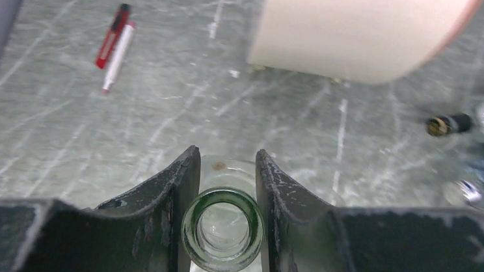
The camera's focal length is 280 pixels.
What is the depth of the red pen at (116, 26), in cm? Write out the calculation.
True span ≈ 10.4 cm
Edges: (98, 67), (127, 4)
Span in pixels = √((127 − 98)² + (67 − 4)²) = 69 px
Depth = focal length × true span / span in pixels = 280 × 10.4 / 69 = 42.2 cm
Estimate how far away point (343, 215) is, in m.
0.033
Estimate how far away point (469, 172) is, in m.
0.449
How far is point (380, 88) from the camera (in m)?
0.454
